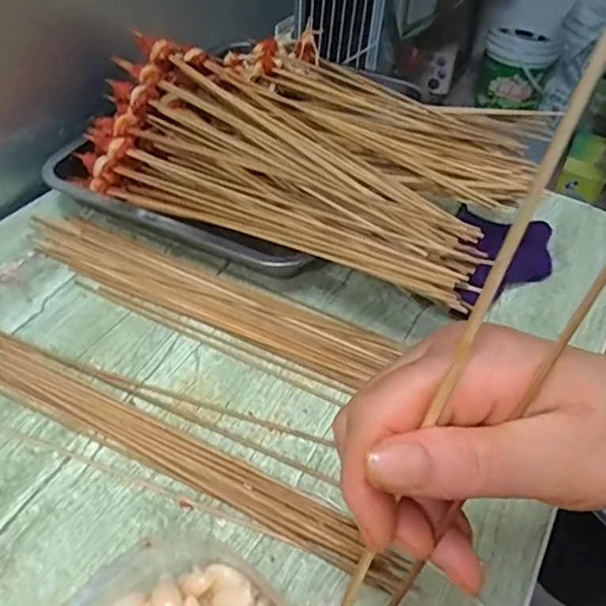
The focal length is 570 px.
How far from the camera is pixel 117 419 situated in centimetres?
40.8

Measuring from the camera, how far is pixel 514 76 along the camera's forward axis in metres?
2.435

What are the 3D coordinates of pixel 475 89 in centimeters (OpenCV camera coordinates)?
(76.3, -94.5, 251.7)

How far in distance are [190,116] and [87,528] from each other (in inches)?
15.18

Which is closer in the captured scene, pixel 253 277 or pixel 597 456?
pixel 597 456

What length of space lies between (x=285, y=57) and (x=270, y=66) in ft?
0.137

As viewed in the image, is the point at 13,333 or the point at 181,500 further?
the point at 13,333

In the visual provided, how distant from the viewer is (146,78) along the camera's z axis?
567 mm

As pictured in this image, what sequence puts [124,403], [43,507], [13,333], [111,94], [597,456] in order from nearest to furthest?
[597,456], [43,507], [124,403], [13,333], [111,94]

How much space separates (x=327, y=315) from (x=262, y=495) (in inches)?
6.87

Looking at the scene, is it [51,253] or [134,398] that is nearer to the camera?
[134,398]

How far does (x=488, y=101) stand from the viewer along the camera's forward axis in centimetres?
248.1

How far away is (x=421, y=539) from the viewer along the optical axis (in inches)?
7.56

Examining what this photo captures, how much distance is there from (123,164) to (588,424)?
0.486m

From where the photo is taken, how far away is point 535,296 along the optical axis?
52.3 centimetres

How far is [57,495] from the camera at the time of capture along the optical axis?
1.210 ft

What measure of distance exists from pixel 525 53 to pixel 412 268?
2403 mm

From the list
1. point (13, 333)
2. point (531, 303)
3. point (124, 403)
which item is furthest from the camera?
point (531, 303)

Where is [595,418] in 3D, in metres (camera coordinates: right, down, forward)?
(0.088, 0.035, 0.172)

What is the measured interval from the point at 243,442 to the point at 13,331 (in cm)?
21.7

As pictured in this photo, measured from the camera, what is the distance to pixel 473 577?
195mm

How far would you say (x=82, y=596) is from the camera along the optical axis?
0.864ft

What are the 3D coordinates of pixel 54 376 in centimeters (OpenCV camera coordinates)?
(-18.8, 5.5, 43.0)
